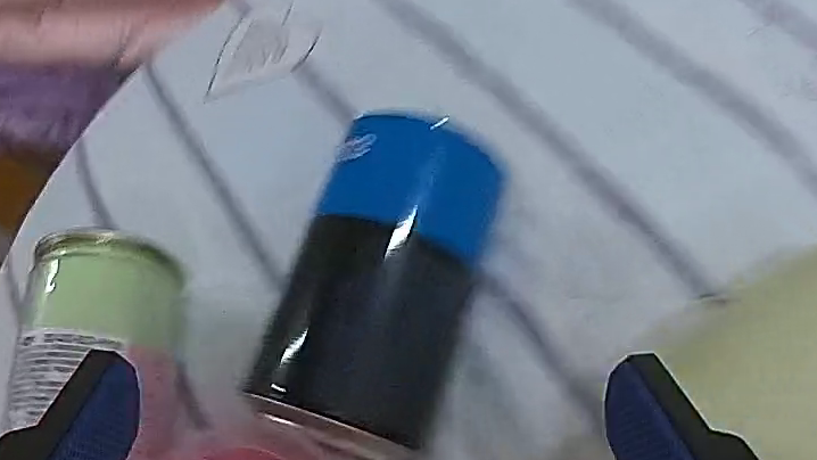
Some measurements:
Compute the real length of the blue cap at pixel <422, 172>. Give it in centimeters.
5.9
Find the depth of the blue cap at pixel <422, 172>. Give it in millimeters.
232
